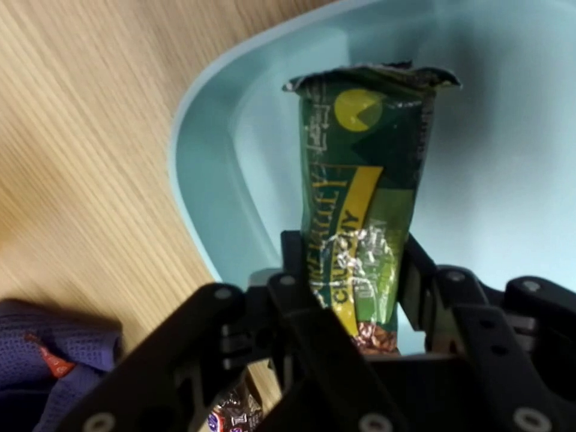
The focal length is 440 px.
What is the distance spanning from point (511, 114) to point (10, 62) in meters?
0.214

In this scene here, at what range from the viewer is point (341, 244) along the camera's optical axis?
0.143 m

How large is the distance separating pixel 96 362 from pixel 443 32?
282mm

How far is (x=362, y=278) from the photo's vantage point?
14.7cm

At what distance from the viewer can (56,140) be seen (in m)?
0.216

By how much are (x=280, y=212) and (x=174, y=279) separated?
0.301ft

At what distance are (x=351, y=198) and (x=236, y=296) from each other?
4.6 cm

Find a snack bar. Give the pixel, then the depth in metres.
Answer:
[362, 179], 0.132 metres

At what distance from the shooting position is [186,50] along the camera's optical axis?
0.575 ft

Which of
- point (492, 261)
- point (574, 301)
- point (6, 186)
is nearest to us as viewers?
point (574, 301)

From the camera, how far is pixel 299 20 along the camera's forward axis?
13.1 cm

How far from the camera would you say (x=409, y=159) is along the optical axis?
0.421 feet

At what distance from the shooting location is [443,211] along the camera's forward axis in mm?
198

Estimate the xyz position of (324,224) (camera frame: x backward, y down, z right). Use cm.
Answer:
(-14.1, 0.3, 1.2)

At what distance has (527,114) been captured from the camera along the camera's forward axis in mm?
166

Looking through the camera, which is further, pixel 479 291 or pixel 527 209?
pixel 527 209

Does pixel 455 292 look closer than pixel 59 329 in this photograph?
Yes

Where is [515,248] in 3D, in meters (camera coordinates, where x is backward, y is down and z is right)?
(-0.202, 0.014, 0.101)
